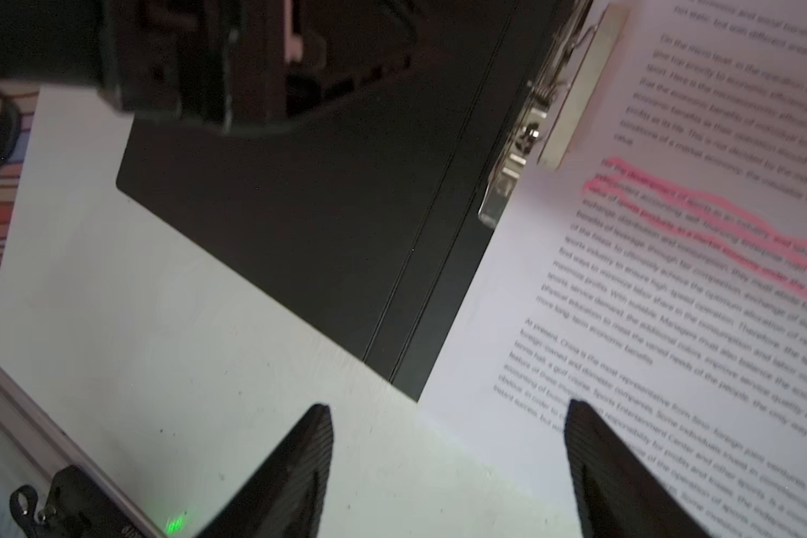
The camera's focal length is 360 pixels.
Question: Coming at the files at pixel x=758, y=399 from the side nearest the gripper: is that from the right or left in the image?
Answer: Left.

Question: When the files at pixel x=758, y=399 is dragged toward the photo's centre, which side of it trails, left or right?
Answer: Right.

